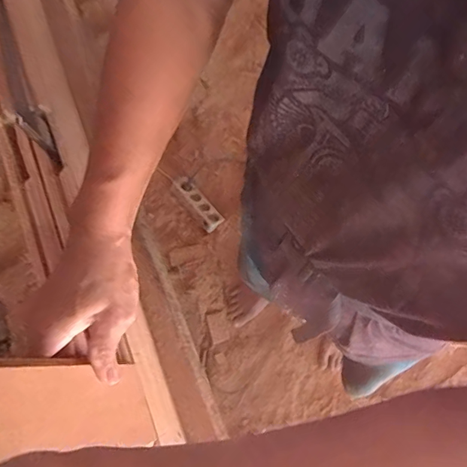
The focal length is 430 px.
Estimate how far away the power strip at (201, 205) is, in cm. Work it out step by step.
Endpoints: (175, 179), (217, 227)
True span ≈ 20.7 cm
Apparent span = √((217 − 175)² + (227 − 179)²) = 64 px
Depth = focal length × true span / apparent span = 430 × 20.7 / 64 = 139.1 cm
